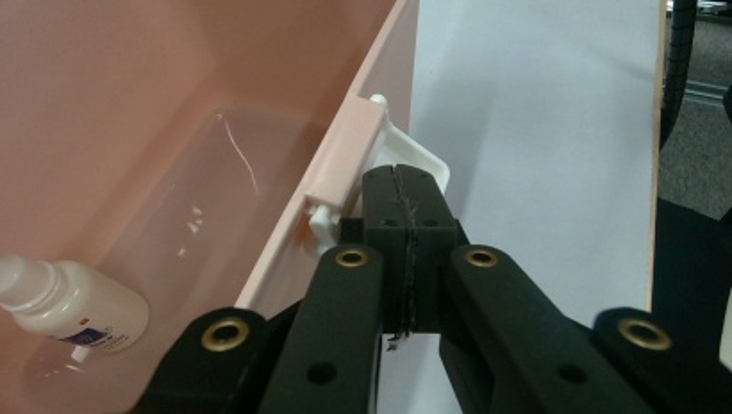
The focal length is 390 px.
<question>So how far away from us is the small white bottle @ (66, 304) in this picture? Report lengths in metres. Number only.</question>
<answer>0.158</answer>
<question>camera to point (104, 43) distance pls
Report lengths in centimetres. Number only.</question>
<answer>19.7</answer>
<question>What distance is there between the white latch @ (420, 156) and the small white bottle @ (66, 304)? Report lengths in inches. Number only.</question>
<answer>6.1</answer>
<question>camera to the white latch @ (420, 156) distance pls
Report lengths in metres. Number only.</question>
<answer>0.105</answer>
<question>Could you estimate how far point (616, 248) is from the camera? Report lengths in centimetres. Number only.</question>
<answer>21.2</answer>
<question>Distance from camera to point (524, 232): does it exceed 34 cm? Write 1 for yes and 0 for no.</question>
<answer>0</answer>
